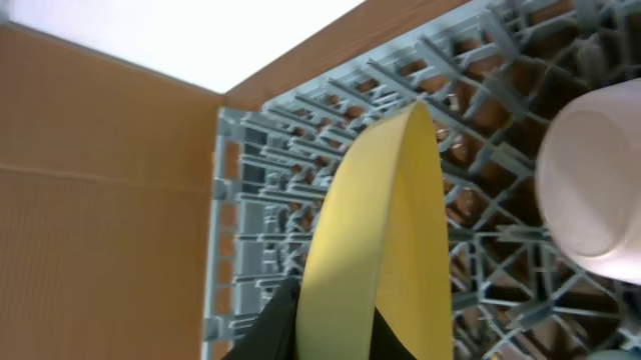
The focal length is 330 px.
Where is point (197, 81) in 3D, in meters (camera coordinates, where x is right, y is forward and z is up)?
(-0.262, 0.674, 0.206)

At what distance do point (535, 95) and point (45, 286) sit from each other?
0.649m

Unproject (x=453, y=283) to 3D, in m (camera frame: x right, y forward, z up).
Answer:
(0.119, 0.296, -0.094)

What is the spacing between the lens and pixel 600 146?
16.2 centimetres

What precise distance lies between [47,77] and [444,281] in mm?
628

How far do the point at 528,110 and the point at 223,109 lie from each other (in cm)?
39.4

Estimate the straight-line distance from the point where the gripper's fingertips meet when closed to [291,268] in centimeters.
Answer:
36.4

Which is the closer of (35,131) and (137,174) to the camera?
(35,131)

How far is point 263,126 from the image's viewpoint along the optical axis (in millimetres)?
508

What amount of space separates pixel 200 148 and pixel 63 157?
0.748 ft

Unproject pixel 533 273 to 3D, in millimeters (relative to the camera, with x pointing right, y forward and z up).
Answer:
(165, 253, -73)

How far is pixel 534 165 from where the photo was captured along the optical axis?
0.880ft

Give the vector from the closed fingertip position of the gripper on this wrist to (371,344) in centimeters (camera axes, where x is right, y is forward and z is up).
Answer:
(1.0, -3.6, 0.4)

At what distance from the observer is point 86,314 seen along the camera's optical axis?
49.1 cm

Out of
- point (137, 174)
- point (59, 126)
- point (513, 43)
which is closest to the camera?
point (513, 43)

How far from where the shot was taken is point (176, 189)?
0.618m

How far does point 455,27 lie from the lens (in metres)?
0.319

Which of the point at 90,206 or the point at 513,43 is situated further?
the point at 90,206

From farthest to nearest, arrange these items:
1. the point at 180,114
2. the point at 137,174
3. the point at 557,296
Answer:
the point at 180,114 > the point at 137,174 > the point at 557,296

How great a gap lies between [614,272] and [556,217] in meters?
0.041

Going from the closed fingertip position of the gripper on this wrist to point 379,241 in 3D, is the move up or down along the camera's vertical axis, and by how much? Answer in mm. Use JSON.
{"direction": "up", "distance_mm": 20}

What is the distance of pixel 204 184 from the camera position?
65.9cm

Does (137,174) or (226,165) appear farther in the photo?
(137,174)

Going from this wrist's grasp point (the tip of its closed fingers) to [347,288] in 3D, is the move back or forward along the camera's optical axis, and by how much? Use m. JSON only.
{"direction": "back", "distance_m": 0.025}

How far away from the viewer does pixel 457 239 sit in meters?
0.294

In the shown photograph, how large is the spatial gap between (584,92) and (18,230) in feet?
2.214

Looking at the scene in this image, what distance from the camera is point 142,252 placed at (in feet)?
1.836
